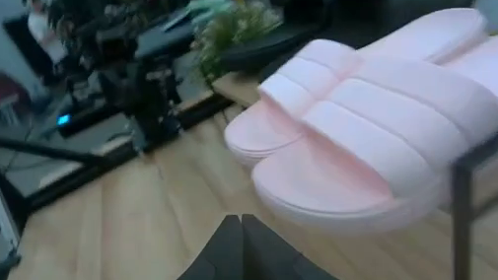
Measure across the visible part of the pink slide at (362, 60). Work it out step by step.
Actual size ≈ 23.3 cm
Edges: (225, 134), (458, 9)
Size in the image = √((458 - 225)² + (134 - 9)²) = 264 px
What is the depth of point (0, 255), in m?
0.66
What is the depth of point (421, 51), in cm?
23.4
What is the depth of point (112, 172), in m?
0.76
